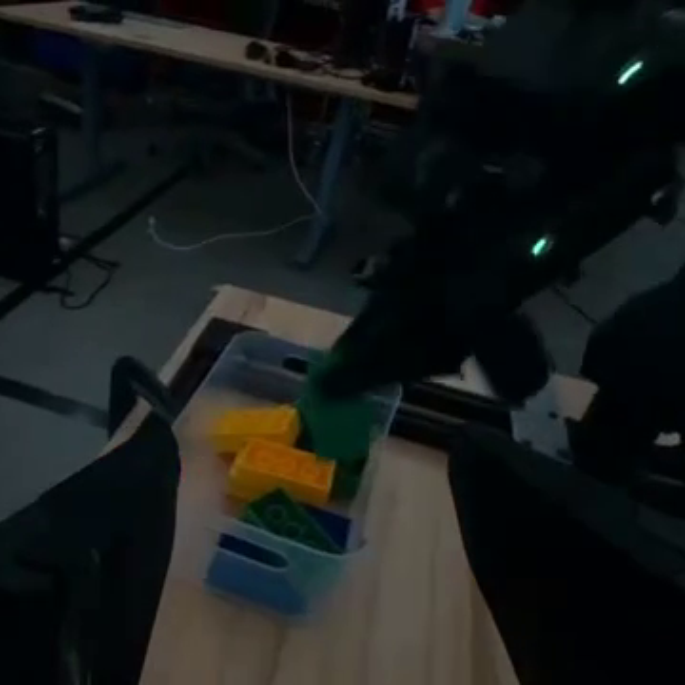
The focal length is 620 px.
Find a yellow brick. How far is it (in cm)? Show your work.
Pixel: (273, 467)
Edge pixels: (232, 468), (332, 476)
Size in the image = sqrt((332 - 232)**2 + (476 - 468)**2) = 100 px
Real size ~ 7.1 cm
Distance from the camera = focal length * real size / size in the image = 620 * 7.1 / 100 = 44.0 cm
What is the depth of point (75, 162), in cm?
312.3
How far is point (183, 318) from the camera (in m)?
2.195
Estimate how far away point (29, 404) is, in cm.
170.2
